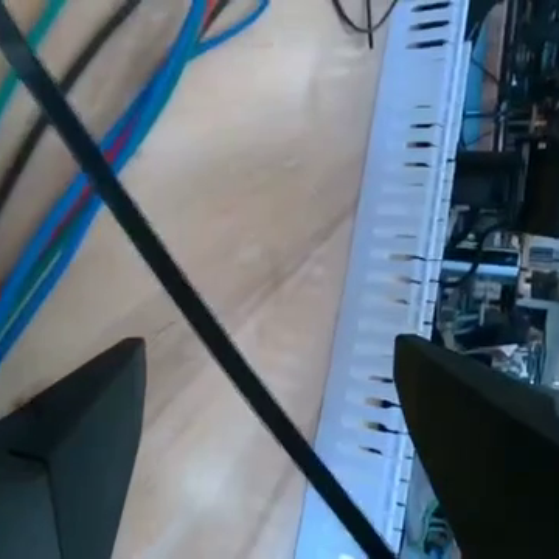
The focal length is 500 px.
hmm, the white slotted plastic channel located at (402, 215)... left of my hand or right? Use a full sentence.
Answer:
In this image, the white slotted plastic channel located at (402, 215) sits on the gripper's right.
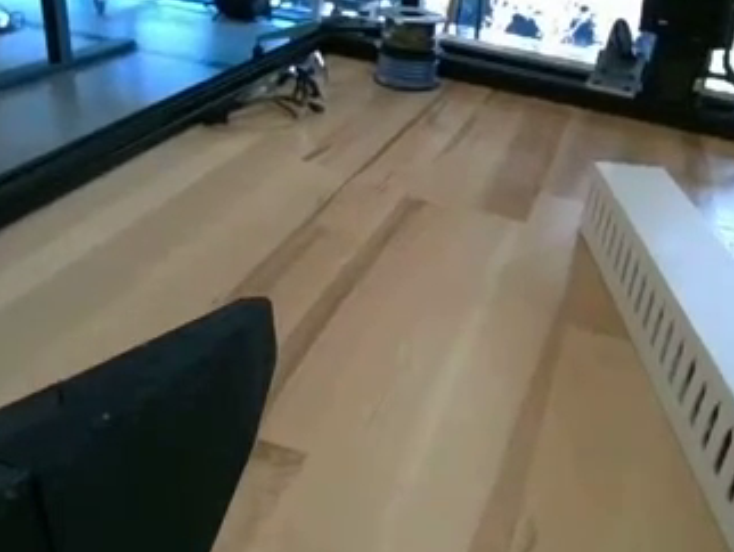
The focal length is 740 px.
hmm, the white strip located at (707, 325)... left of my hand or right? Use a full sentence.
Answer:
In this image, the white strip located at (707, 325) sits on the gripper's right.
